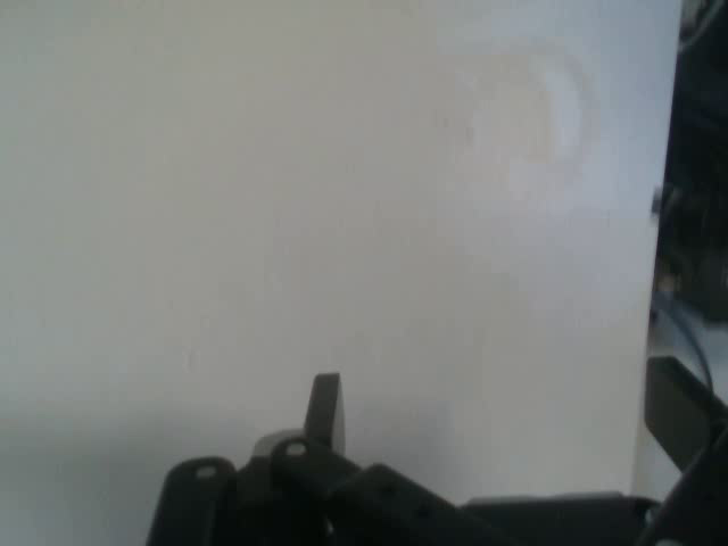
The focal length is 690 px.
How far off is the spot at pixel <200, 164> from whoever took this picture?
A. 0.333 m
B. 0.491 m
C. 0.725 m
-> A
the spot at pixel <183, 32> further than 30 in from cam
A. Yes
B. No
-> B
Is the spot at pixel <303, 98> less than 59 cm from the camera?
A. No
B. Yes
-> B
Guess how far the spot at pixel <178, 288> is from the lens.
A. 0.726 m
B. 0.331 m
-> B
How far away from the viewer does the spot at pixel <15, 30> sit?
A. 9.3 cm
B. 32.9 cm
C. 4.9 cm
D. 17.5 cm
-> B
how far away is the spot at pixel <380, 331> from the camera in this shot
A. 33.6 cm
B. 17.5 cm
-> A
